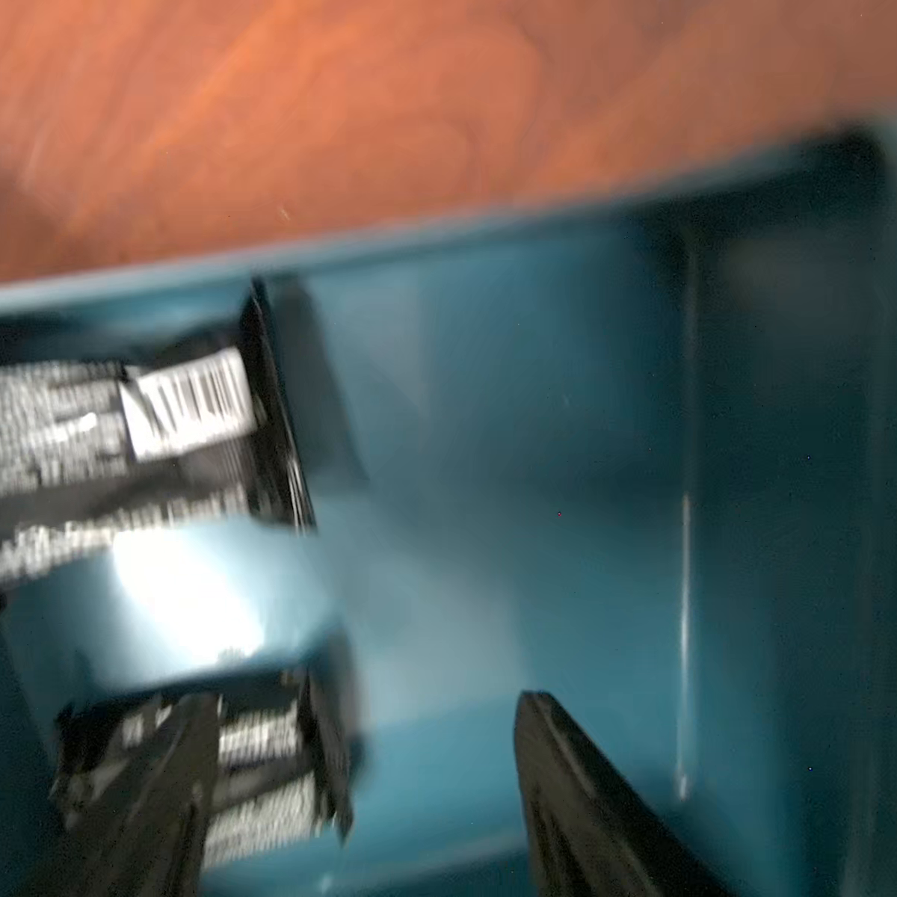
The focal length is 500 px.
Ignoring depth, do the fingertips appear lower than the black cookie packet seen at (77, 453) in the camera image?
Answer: Yes.
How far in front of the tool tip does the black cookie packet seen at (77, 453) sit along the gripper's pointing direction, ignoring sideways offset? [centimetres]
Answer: Roughly 2.7 centimetres ahead of the tips.
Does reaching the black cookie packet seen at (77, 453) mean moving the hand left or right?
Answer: Left, I think.
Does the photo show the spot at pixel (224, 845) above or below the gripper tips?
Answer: The spot at pixel (224, 845) appears below the gripper tips in the photo.
